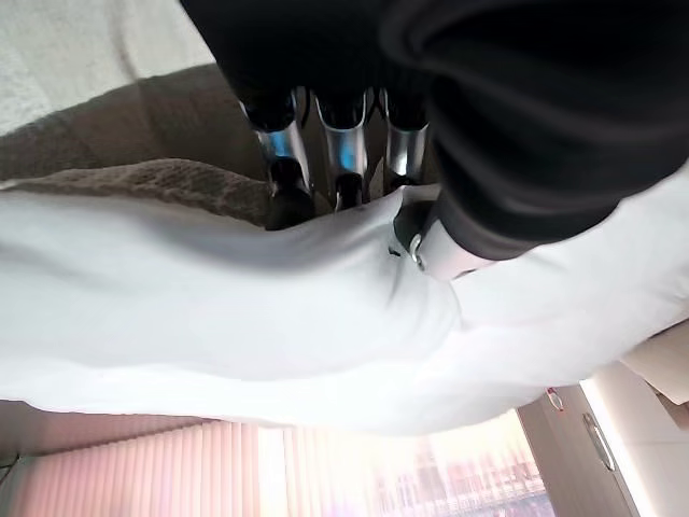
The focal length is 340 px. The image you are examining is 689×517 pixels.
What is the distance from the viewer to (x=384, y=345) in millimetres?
189

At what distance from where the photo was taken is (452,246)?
12.3cm

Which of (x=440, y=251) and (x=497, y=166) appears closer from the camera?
(x=497, y=166)

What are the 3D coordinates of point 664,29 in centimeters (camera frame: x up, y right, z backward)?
(4.2, 5.3, -5.6)

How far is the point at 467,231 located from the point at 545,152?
1.55 inches

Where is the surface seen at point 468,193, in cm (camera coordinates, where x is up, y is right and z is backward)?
(2.3, 3.2, -9.3)

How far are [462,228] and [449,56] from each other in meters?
0.055

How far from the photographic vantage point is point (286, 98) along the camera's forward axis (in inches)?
5.14

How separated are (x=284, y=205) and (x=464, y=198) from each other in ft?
0.302

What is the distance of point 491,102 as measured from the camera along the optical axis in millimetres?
69

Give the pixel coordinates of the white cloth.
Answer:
(215, 311)

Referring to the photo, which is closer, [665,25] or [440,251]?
[665,25]

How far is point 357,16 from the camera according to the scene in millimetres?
81

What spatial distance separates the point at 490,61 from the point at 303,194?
0.112 metres

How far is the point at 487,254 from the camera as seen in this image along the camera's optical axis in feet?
0.387

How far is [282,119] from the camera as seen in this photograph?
0.135m

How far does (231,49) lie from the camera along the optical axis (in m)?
0.100

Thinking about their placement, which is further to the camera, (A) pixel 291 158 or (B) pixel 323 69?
(A) pixel 291 158
